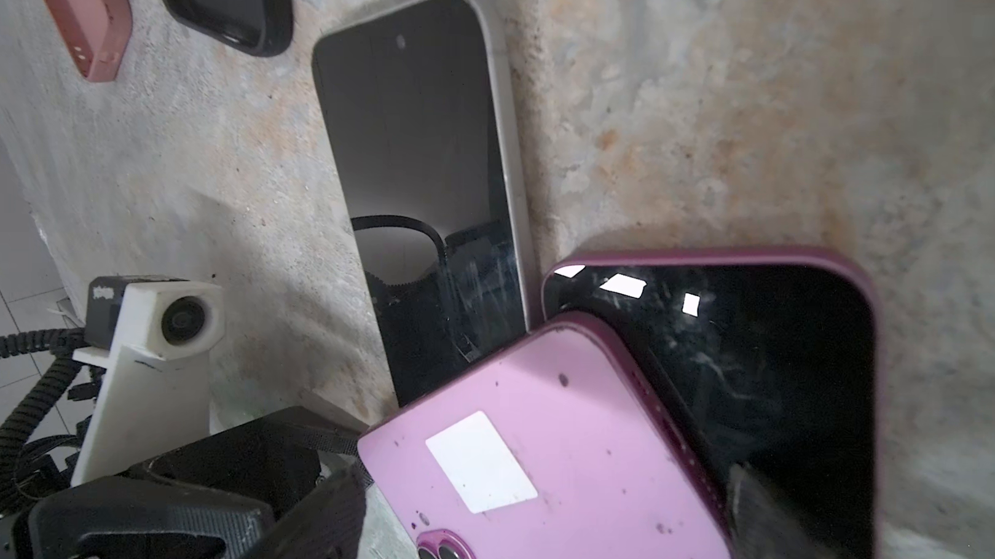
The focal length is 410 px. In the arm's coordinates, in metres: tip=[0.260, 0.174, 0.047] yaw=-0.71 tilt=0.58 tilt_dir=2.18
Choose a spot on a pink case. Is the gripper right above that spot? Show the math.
Pink case: at (622, 521)
Spot straight below the gripper: (566, 446)
Gap right in the image ~ 0.016 m
Gap up in the image ~ -0.015 m
Image right, in the arm's axes = (cos(yaw), sin(yaw)) = (cos(-0.71), sin(-0.71)) = (0.758, -0.652)
Image up, in the arm's axes = (-sin(yaw), cos(yaw)) = (0.652, 0.758)
Move = gap right * image right + gap up * image up = 0.016 * (0.758, -0.652) + (-0.015) * (0.652, 0.758) = (0.002, -0.022) m
Target = tip + move = (0.260, 0.174) + (0.002, -0.022) = (0.262, 0.152) m
Length of the move = sqrt(0.002**2 + (-0.022)**2) = 0.022 m
Lined up (within 0.02 m)? 0.022 >= 0.02, so no
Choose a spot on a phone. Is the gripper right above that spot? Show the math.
Phone: at (409, 72)
Spot straight below the gripper: (566, 446)
Gap right in the image ~ -0.051 m
Gap up in the image ~ 0.087 m
Image right, in the arm's axes = (cos(yaw), sin(yaw)) = (cos(-0.71), sin(-0.71)) = (0.758, -0.652)
Image up, in the arm's axes = (-sin(yaw), cos(yaw)) = (0.652, 0.758)
Move = gap right * image right + gap up * image up = -0.051 * (0.758, -0.652) + 0.087 * (0.652, 0.758) = (0.018, 0.099) m
Target = tip + move = (0.260, 0.174) + (0.018, 0.099) = (0.278, 0.273) m
Length of the move = sqrt(0.018**2 + 0.099**2) = 0.101 m
Lined up (within 0.02 m)? 0.101 >= 0.02, so no
